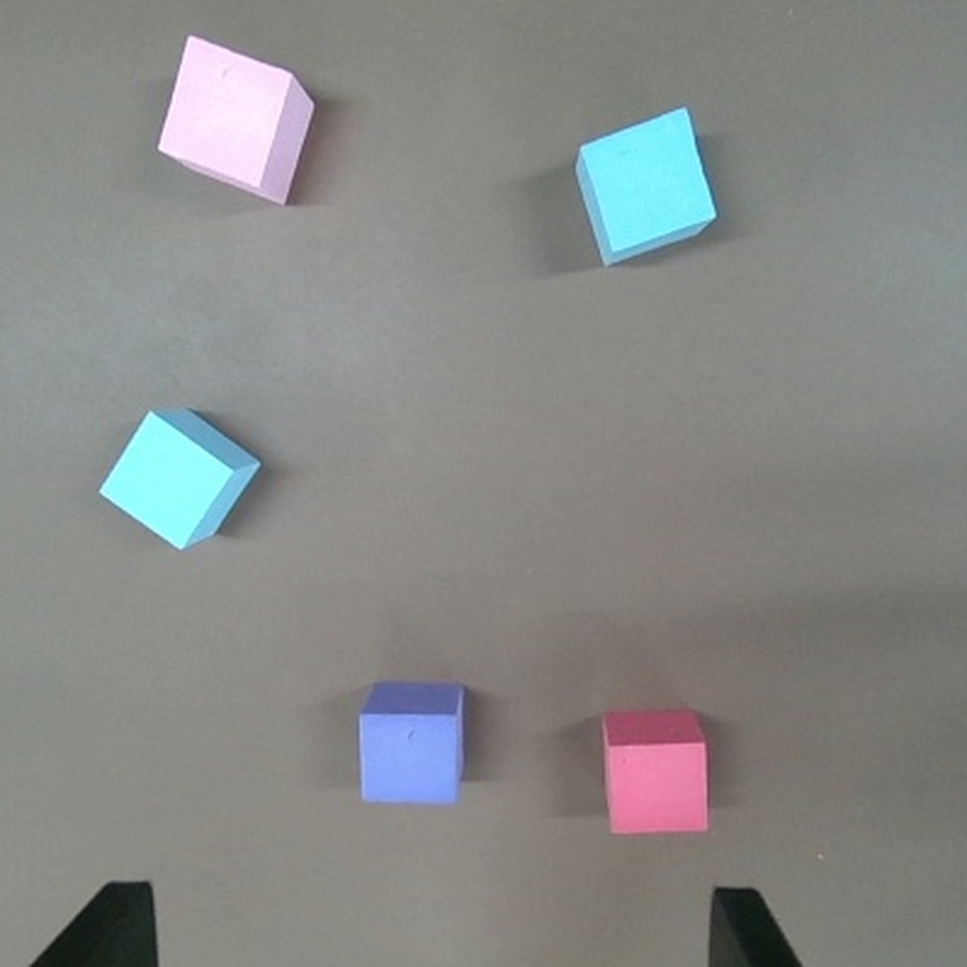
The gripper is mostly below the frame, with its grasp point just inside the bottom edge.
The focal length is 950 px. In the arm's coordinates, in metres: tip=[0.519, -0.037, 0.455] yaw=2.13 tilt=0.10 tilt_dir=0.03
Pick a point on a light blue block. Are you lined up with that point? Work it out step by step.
Light blue block: pixel (178, 477)
Spot straight below the gripper: (510, 559)
Error right in the image ≈ -0.194 m
Error up in the image ≈ 0.061 m
Image right, in the arm's axes = (cos(yaw), sin(yaw)) = (cos(2.13), sin(2.13)) = (-0.531, 0.848)
Image up, in the arm's axes = (-sin(yaw), cos(yaw)) = (-0.848, -0.531)
Move = error right × image right + error up × image up = -0.194 × (-0.531, 0.848) + 0.061 × (-0.848, -0.531) = (0.051, -0.197) m
Target = tip + move = (0.519, -0.037) + (0.051, -0.197) = (0.570, -0.234) m
Length of the move = √(0.051² + (-0.197)²) = 0.203 m
Lined up (within 0.02 m)? 0.203 ≥ 0.02, so no
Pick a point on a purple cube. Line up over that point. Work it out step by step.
Purple cube: pixel (411, 720)
Spot straight below the gripper: (510, 559)
Error right in the image ≈ -0.061 m
Error up in the image ≈ -0.092 m
Image right, in the arm's axes = (cos(yaw), sin(yaw)) = (cos(2.13), sin(2.13)) = (-0.531, 0.848)
Image up, in the arm's axes = (-sin(yaw), cos(yaw)) = (-0.848, -0.531)
Move = error right × image right + error up × image up = -0.061 × (-0.531, 0.848) + (-0.092) × (-0.848, -0.531) = (0.110, -0.003) m
Target = tip + move = (0.519, -0.037) + (0.110, -0.003) = (0.629, -0.040) m
Length of the move = √(0.110² + (-0.003)²) = 0.110 m
Already lined up (within 0.02 m)? 0.110 ≥ 0.02, so no
